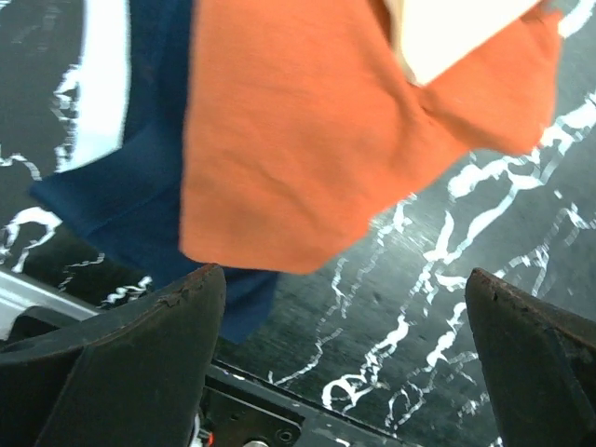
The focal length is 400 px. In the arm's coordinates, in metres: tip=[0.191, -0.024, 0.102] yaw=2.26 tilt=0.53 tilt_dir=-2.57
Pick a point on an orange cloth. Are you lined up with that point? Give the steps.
Orange cloth: at (318, 137)
Going straight down, the gripper lands at: (337, 225)
Offset right in the image ≈ -0.009 m
Offset up in the image ≈ 0.044 m
Image right, in the arm's axes = (cos(yaw), sin(yaw)) = (cos(2.26), sin(2.26)) = (-0.636, 0.772)
Image up, in the arm's axes = (-sin(yaw), cos(yaw)) = (-0.772, -0.636)
Move = offset right · image right + offset up · image up = -0.009 · (-0.636, 0.772) + 0.044 · (-0.772, -0.636) = (-0.028, -0.035) m
New position = tip + move = (0.191, -0.024) + (-0.028, -0.035) = (0.163, -0.059) m
Length of the move = √((-0.028)² + (-0.035)²) = 0.045 m
Lined up (within 0.02 m)? 0.045 ≥ 0.02, so no
